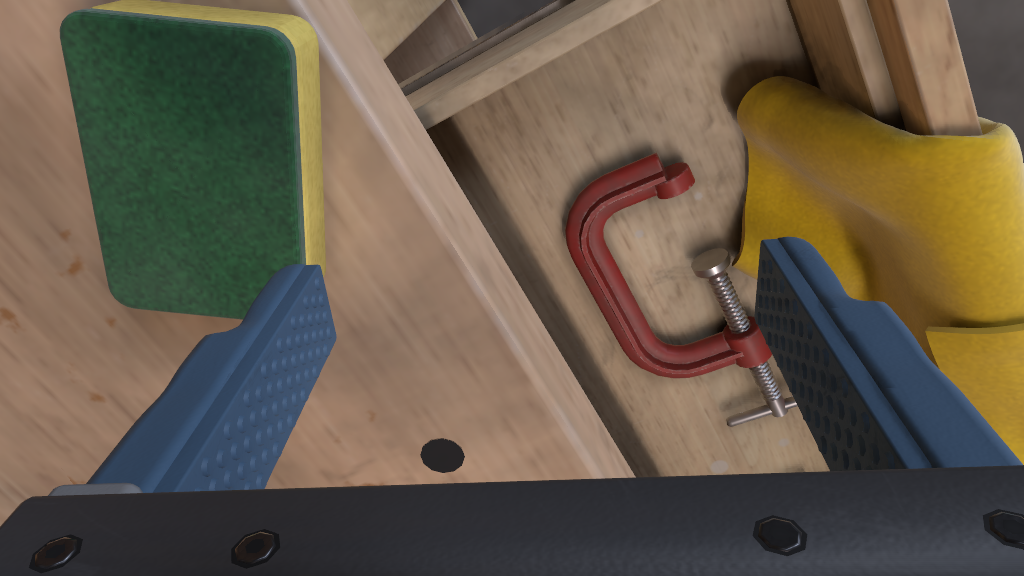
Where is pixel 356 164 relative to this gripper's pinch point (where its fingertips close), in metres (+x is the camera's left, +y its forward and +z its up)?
(0.059, 0.085, 0.043)

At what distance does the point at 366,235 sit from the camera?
262 mm

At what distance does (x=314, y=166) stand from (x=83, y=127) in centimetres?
6.6

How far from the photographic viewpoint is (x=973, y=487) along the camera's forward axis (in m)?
0.07

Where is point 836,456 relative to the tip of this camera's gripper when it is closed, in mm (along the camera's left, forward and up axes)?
(-46, -48, -26)

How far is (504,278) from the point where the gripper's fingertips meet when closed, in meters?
0.14

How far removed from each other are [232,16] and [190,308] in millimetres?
94

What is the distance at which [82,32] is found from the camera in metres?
0.20

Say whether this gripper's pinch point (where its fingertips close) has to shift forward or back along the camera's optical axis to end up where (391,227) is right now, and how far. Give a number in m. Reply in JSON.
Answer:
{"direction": "forward", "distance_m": 0.096}

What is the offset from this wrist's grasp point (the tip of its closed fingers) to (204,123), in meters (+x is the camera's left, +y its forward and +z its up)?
(0.096, 0.048, 0.049)

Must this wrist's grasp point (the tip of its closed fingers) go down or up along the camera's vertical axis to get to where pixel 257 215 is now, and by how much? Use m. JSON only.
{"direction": "up", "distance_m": 0.023}

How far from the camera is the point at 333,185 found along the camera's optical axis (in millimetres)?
253

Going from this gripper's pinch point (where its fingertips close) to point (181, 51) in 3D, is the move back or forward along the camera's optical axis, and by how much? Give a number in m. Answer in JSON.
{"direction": "forward", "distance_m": 0.039}

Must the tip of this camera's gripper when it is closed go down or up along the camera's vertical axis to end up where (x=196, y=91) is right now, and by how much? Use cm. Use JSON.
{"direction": "up", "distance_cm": 5.7}

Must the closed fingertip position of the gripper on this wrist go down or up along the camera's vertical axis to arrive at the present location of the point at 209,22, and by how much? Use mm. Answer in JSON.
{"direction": "up", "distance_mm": 74}

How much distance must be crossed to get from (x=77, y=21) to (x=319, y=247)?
95 millimetres

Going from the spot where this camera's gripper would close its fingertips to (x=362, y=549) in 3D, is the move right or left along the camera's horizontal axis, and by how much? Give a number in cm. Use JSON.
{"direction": "left", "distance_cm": 2.0}

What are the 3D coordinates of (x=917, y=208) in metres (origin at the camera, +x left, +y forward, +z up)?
(-0.169, 0.304, 0.033)

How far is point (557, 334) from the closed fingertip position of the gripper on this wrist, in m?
0.30

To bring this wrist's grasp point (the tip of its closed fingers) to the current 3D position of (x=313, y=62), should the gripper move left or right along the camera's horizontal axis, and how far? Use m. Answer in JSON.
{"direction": "left", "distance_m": 0.067}
